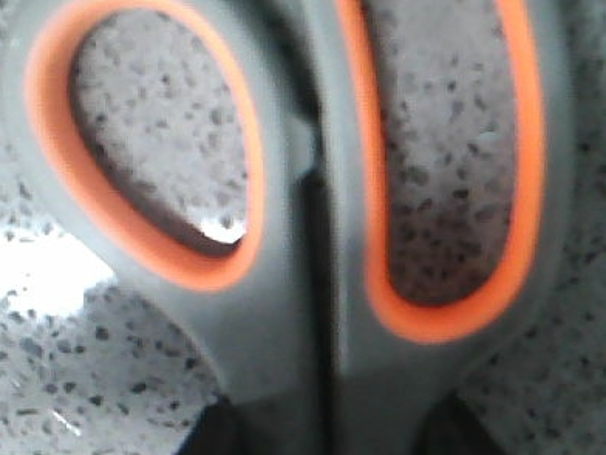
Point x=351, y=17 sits 10.0 cm from the camera.
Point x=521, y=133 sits 10.0 cm from the camera.
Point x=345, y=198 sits 10.3 cm from the camera.
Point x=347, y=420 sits 10.8 cm from the camera.
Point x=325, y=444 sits 11.2 cm from the camera.
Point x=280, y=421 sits 10.9 cm from the camera.
